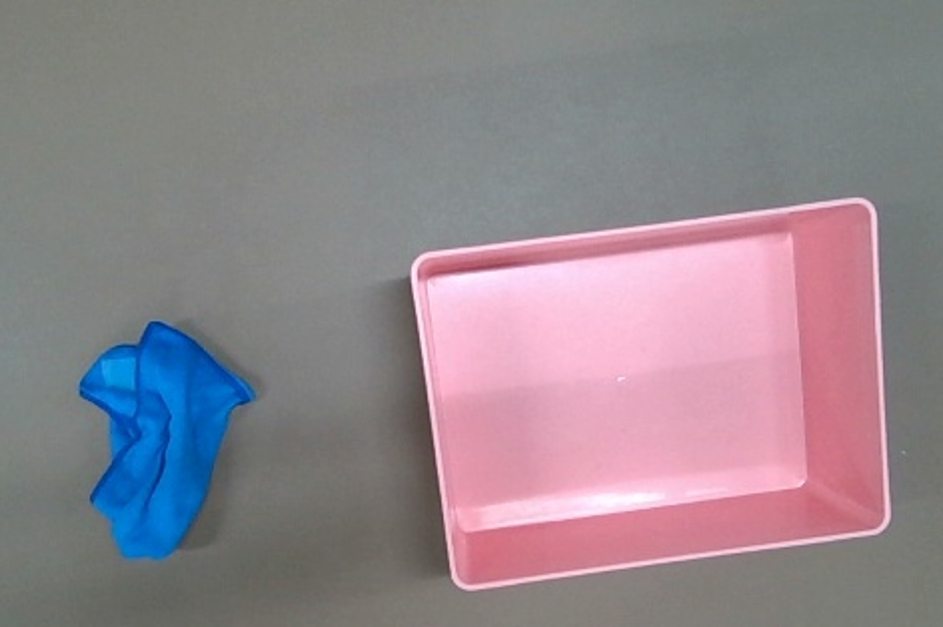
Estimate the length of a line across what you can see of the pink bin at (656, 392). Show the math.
Real size ≈ 33.3 cm
Opposite edges: (432, 423), (880, 366)
Size in the image = √((880 − 432)² + (423 − 366)²) = 452 px
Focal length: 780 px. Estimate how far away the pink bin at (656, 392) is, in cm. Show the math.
Distance = focal length × real size / size in the image = 780 × 33.3 / 452 = 57.5 cm
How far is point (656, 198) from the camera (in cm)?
60.9
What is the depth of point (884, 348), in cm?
63.0
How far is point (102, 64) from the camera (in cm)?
58.9
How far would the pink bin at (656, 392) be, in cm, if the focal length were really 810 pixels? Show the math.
Distance = focal length × real size / size in the image = 810 × 33.3 / 452 = 59.7 cm
